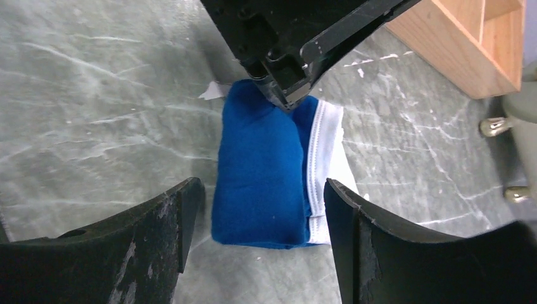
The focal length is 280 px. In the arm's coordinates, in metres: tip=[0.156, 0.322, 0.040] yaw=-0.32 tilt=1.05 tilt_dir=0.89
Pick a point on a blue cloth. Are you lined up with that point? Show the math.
Blue cloth: at (261, 210)
Spot straight below the gripper: (262, 185)
Gap right in the picture: about -0.003 m
Gap up in the picture: about -0.014 m
Picture right, in the arm's axes = (cos(yaw), sin(yaw)) = (cos(-0.32), sin(-0.32)) = (0.949, -0.315)
Picture up, in the arm's axes = (-sin(yaw), cos(yaw)) = (0.315, 0.949)
Move = gap right * picture right + gap up * picture up = -0.003 * (0.949, -0.315) + (-0.014) * (0.315, 0.949) = (-0.007, -0.012) m
Target = tip + move = (0.156, 0.322) + (-0.007, -0.012) = (0.149, 0.310) m
Distance to move = sqrt((-0.007)^2 + (-0.012)^2) = 0.014 m
Lined up (within 0.02 m)? 0.014 < 0.02, so yes
